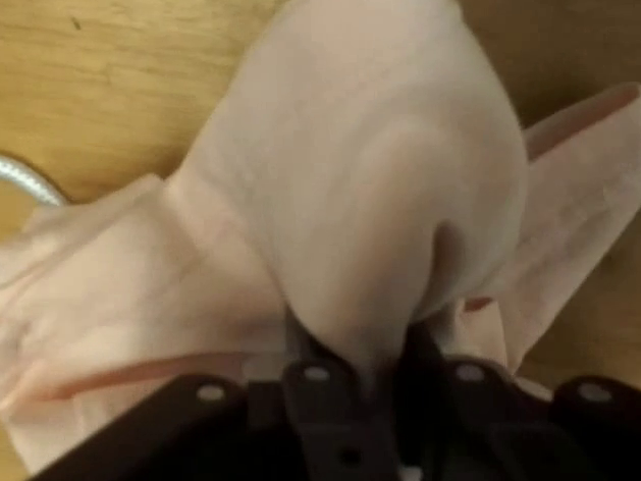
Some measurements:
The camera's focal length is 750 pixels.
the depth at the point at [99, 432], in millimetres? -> I'd say 107 mm.
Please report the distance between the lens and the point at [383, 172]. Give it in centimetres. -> It's 14.0 cm away.
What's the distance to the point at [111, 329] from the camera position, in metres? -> Close to 0.178 m.
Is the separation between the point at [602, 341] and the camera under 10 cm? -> No
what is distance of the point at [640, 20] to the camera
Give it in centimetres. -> It's 19.1 cm away.
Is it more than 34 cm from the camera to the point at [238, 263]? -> No
